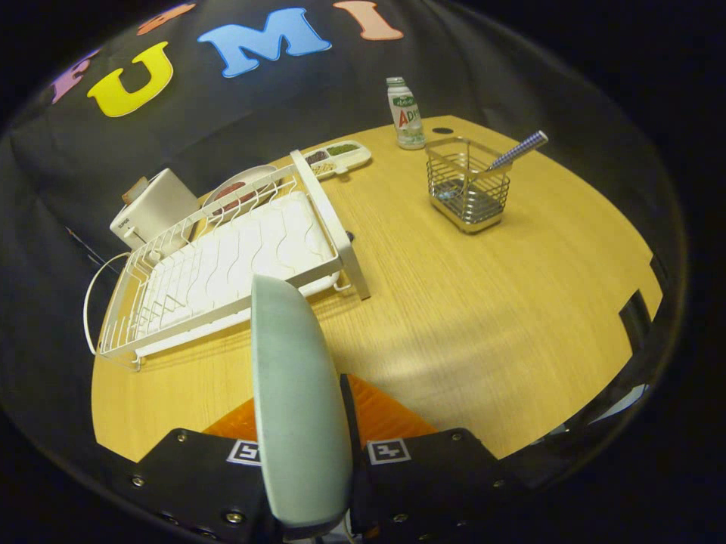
Does point 467,396 sit beyond the 8 centimeters mark from the camera? Format: JSON
=> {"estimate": true}
Quick one: depth of point 434,286, in cm? Format: JSON
=> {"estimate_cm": 24.6}
Do you think point 362,185 or point 363,349 is closer to the camera? Format: JSON
=> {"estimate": "point 363,349"}
Identify whichever of point 456,375 and point 457,120 lies farther from the camera. Format: JSON
=> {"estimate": "point 457,120"}
Give me the depth of point 479,357. Measure in cm. Format: JSON
=> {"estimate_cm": 18.6}
Next, the distance between point 467,396 and point 457,120. Measure in cm. Format: JSON
=> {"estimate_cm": 79.2}
